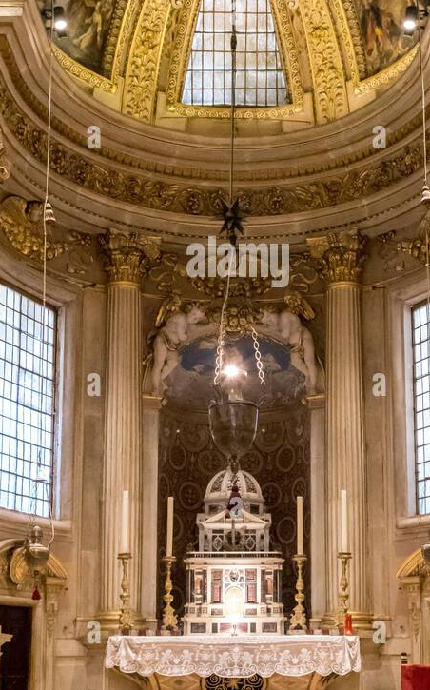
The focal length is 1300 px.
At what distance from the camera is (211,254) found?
730 inches

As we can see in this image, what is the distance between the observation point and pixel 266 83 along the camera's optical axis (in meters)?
19.3

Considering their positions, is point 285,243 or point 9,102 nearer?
point 9,102

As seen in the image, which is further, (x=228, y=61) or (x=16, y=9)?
(x=228, y=61)

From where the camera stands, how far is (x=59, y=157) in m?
17.0

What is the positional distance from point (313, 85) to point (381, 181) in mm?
2137

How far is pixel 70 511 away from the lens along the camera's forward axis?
56.0 ft

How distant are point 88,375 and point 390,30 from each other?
20.5 feet

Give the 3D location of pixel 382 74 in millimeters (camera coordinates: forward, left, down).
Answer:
(17873, -2333, -3755)

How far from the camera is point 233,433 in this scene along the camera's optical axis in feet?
43.5

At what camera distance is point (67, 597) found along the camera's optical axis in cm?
1672

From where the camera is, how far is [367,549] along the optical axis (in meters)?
17.1

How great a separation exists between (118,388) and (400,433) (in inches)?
151

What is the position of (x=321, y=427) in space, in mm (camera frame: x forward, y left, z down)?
(17910, -1465, 1140)

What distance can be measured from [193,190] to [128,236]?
128 centimetres

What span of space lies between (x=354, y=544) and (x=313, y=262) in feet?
13.2

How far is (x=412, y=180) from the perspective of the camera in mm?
16993

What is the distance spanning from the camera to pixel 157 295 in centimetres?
1833

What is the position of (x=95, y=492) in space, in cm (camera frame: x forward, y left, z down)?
(1735, 159, 196)

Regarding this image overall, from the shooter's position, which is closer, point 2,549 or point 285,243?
point 2,549

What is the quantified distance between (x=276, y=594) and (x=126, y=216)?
550cm
